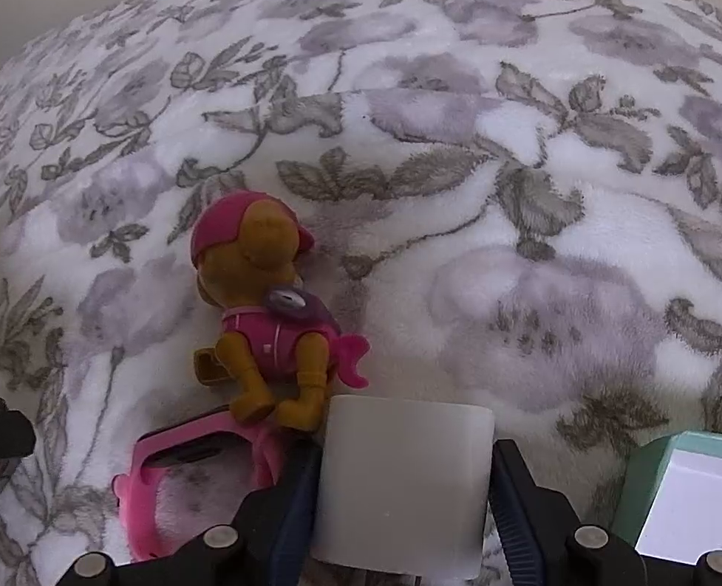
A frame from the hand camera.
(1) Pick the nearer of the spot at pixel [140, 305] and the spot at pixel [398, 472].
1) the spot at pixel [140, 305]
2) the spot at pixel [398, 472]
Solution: 2) the spot at pixel [398, 472]
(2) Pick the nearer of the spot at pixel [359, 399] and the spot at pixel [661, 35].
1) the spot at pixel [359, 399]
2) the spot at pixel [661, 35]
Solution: 1) the spot at pixel [359, 399]
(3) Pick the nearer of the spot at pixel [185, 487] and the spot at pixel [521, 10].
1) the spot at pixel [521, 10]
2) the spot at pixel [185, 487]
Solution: 2) the spot at pixel [185, 487]
